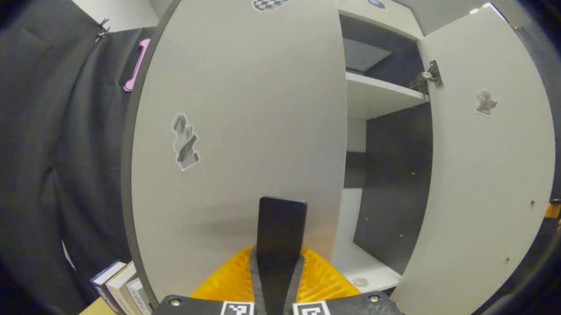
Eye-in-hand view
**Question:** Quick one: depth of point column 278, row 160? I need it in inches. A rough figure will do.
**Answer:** 7 in

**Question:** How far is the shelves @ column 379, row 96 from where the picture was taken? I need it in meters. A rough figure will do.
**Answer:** 0.37 m

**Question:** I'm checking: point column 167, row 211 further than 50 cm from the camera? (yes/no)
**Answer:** no

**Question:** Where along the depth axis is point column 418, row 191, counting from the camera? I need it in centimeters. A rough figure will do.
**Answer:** 37 cm

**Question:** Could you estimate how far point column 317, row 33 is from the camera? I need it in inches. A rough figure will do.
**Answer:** 7 in

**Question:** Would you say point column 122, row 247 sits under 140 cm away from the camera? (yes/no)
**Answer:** yes

